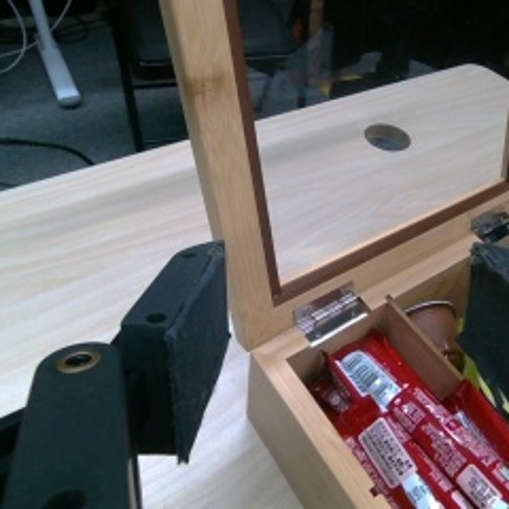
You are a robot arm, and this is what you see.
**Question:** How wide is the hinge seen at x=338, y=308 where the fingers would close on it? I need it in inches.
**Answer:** 0.7 inches

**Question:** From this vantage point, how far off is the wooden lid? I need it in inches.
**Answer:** 9.7 inches

